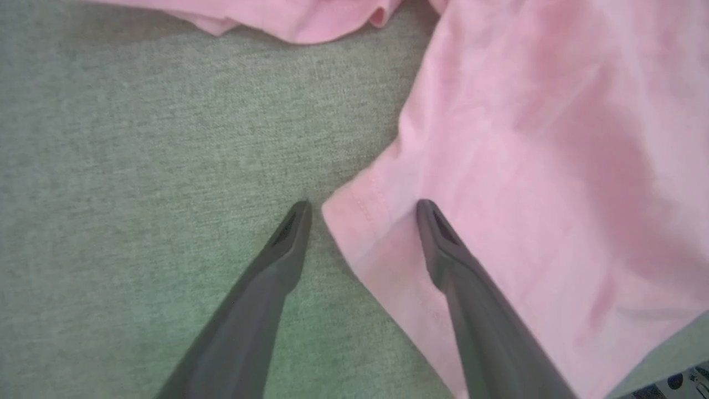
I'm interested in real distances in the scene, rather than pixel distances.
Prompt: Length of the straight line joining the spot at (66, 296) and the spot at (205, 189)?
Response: Close to 6.9cm.

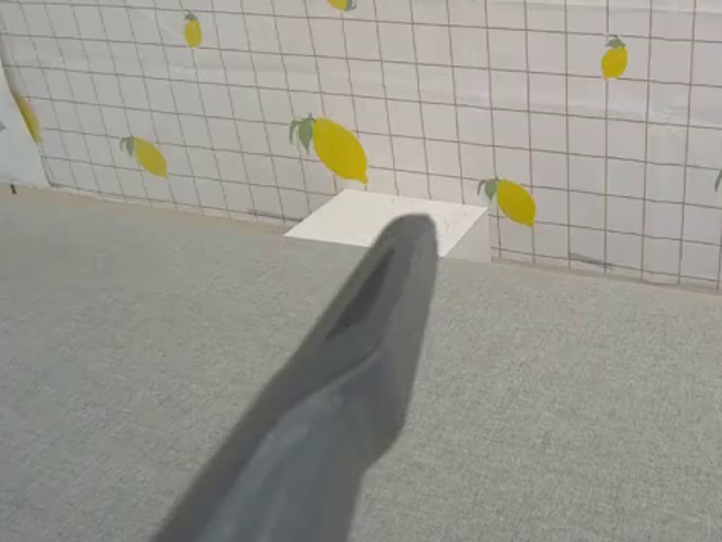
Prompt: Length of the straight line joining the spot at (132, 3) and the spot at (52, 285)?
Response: Close to 74.6cm.

